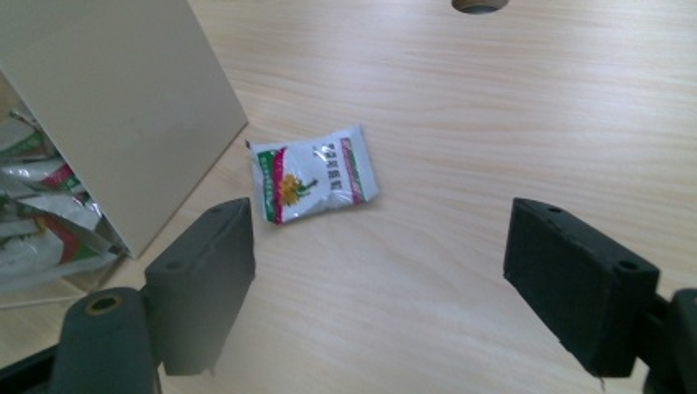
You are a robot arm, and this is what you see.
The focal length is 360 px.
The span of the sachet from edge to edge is 7.7cm.
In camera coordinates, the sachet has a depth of 22.5cm.
